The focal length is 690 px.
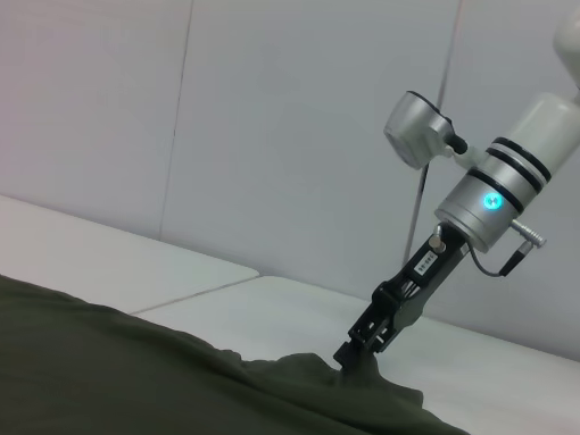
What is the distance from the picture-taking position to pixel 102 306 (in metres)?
0.67

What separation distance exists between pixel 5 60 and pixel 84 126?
17.6cm

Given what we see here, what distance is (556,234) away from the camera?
0.80m

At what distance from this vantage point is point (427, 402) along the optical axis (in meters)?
0.60

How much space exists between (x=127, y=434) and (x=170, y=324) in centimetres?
24.1

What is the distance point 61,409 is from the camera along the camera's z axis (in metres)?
0.47

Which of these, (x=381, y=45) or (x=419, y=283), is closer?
(x=419, y=283)

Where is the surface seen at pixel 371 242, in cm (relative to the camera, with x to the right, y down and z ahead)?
(10.6, 3.3, 90.3)

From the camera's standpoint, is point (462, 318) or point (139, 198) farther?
point (139, 198)

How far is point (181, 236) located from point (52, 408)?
1.840 feet

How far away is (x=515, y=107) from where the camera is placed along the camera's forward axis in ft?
2.66

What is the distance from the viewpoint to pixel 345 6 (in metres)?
0.89

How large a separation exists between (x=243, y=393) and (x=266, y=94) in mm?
514

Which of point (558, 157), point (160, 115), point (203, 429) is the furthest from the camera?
point (160, 115)

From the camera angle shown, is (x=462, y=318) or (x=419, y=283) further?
(x=462, y=318)

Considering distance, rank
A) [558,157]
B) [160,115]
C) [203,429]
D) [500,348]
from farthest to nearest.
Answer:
[160,115] → [500,348] → [558,157] → [203,429]

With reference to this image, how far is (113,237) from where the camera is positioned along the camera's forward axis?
99.2 cm

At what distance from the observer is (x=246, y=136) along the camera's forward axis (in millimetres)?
963

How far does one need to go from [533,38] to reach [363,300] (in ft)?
1.24

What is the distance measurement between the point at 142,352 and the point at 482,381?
328 mm

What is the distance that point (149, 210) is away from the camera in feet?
3.39

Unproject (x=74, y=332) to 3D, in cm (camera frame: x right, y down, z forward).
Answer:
(-18.6, 10.0, 60.1)

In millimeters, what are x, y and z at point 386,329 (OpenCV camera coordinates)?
(82, 96, 587)
